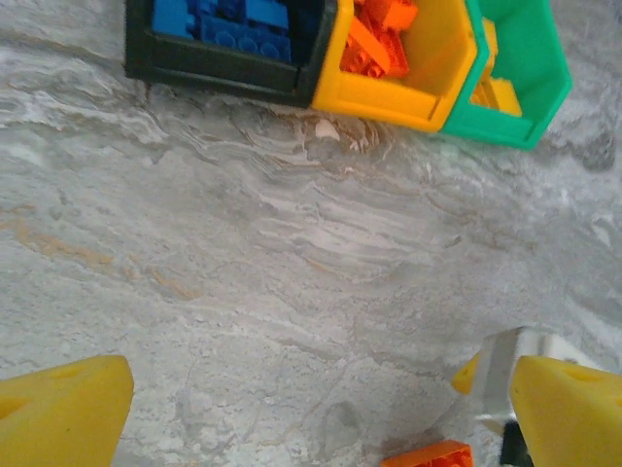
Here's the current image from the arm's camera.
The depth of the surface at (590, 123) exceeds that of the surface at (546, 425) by 418 mm.
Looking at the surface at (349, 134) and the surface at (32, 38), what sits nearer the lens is the surface at (32, 38).
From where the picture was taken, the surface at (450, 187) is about 354 mm away.
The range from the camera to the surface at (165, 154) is 248 mm.
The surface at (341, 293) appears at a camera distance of 277 mm.
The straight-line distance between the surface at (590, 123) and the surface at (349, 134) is 385 mm.
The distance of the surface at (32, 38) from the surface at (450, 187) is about 331 mm.
